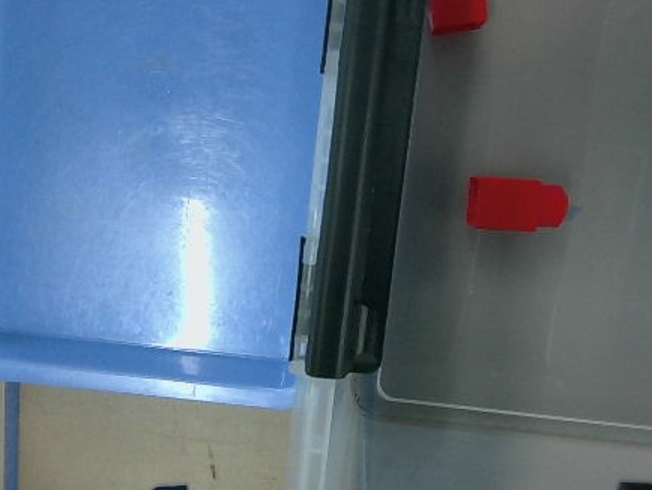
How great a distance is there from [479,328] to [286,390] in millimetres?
134

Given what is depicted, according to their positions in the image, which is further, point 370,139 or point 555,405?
point 555,405

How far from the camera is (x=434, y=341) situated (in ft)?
1.511

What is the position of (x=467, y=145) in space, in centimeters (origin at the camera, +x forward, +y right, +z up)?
(44.2, 9.1, 6.4)

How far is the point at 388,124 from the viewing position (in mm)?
281

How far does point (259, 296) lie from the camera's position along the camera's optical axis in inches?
18.23

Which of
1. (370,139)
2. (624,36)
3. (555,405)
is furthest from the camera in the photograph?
(555,405)

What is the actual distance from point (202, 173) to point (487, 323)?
212 millimetres

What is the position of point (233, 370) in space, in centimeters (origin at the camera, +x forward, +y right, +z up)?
(46.3, -6.1, -8.3)

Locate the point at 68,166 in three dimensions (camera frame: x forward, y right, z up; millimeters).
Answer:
(456, -166, 51)

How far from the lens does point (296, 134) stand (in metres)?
0.447

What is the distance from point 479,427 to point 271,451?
0.143m

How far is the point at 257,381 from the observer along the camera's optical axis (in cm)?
45.7

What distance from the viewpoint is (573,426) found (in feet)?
1.529

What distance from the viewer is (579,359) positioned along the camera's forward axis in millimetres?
459

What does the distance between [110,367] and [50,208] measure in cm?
11.1

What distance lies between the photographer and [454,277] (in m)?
0.454

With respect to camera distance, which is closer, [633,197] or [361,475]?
[633,197]

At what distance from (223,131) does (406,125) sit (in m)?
0.194

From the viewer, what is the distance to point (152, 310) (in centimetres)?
46.7

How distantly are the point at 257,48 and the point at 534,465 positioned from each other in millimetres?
333

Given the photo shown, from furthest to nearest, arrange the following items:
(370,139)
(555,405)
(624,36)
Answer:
(555,405)
(624,36)
(370,139)

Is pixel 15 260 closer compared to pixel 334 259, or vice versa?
pixel 334 259
